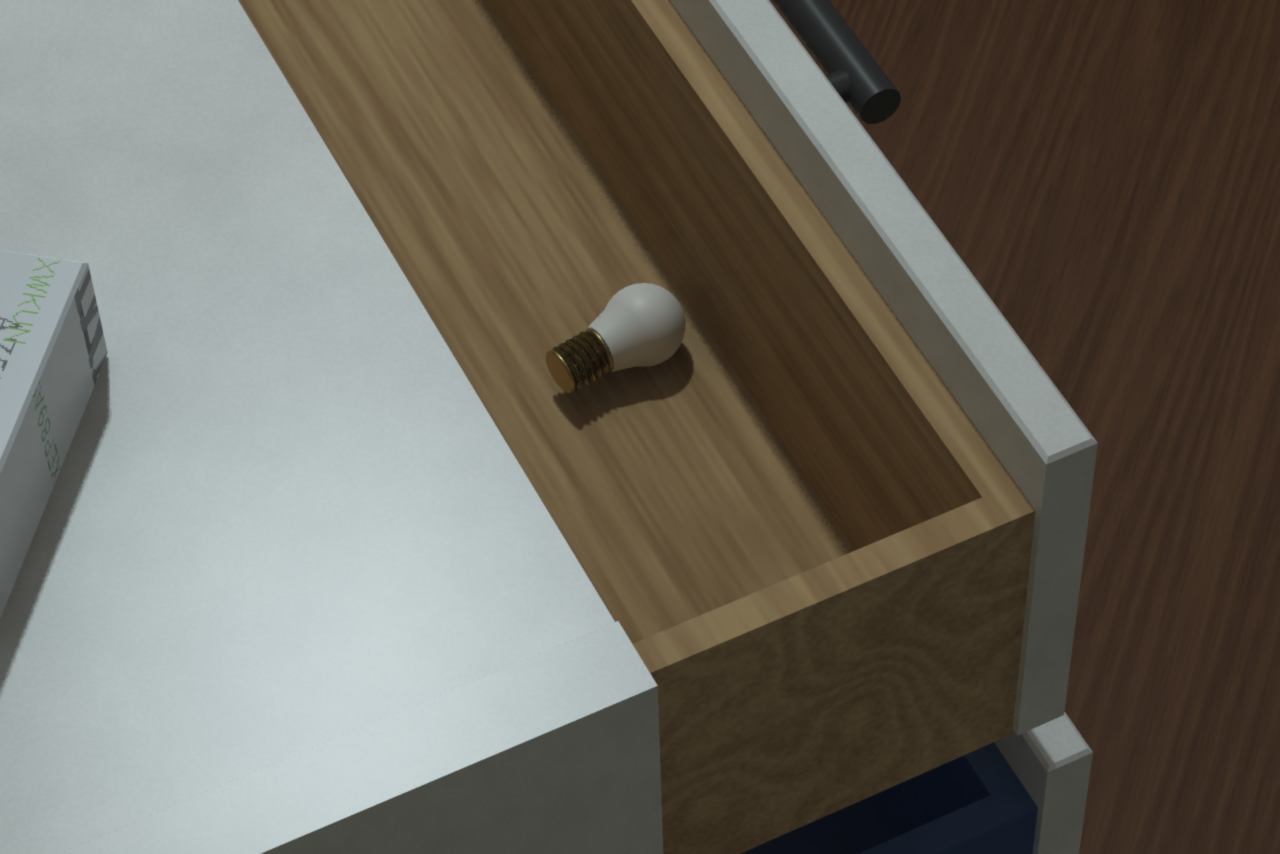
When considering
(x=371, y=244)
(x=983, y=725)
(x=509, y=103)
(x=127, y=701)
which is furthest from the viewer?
(x=509, y=103)

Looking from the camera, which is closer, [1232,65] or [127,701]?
[127,701]

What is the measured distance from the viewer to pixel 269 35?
0.932 meters

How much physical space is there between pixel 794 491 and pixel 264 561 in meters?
0.189

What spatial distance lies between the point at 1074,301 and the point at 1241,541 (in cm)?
14.2

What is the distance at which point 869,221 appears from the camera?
29.79 inches

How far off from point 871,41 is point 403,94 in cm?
72.9

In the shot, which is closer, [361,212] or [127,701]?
[127,701]

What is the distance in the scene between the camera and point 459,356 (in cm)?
86.2

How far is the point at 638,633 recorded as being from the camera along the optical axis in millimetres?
809

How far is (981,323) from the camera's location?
73.7cm

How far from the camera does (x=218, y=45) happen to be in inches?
30.17

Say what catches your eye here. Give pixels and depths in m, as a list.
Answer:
- bulb (621, 337): 0.844 m

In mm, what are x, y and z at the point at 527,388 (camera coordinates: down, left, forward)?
(-9, 27, 855)

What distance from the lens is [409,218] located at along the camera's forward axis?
891 mm

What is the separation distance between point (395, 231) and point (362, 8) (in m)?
0.080

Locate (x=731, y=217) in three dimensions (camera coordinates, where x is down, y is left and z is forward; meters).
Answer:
(-0.048, -0.021, 0.816)

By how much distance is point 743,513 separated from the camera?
0.830 m
